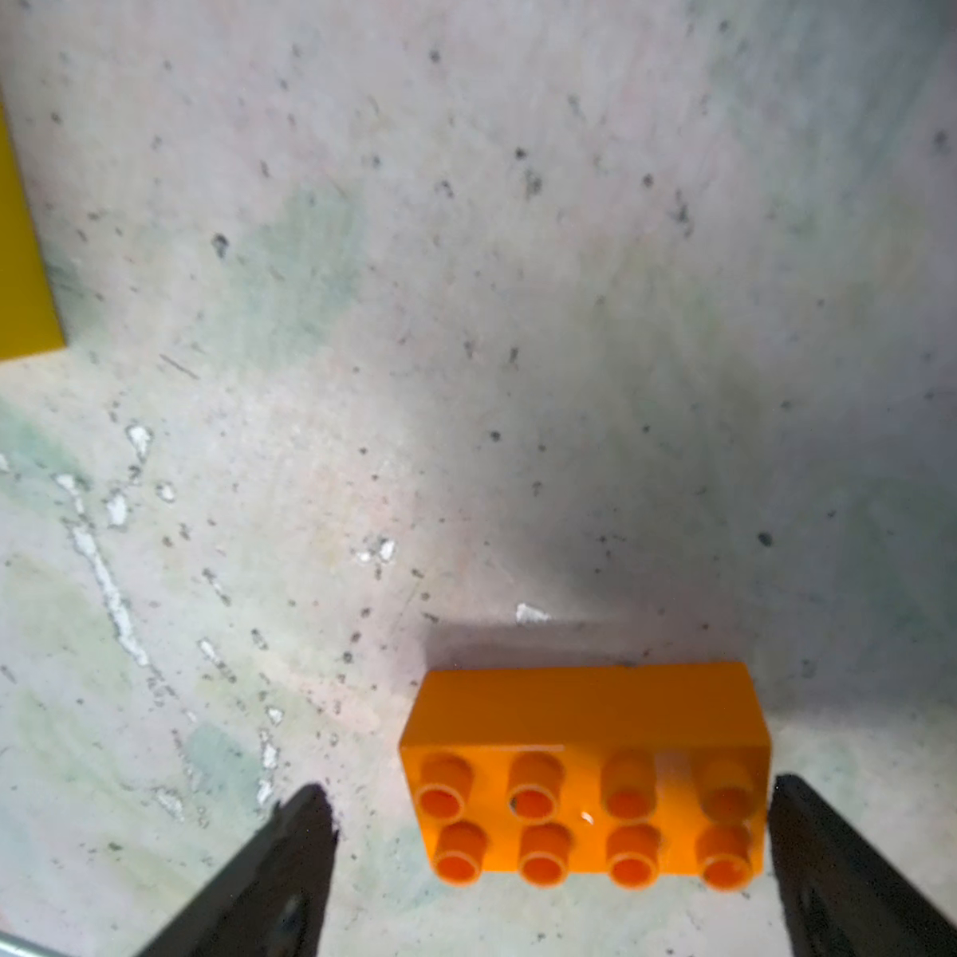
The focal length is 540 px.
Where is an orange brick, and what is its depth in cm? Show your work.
Position in the image: (587, 775)
Opposite edges: (408, 787), (770, 776)
Span in pixels = sqrt((770 - 408)^2 + (787 - 776)^2) = 362 px
Physical span: about 6.2 cm
Distance = focal length * physical span / span in pixels = 540 * 6.2 / 362 = 9.2 cm
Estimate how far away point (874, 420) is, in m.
0.083
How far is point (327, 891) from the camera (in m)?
0.093
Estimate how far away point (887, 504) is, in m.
0.088
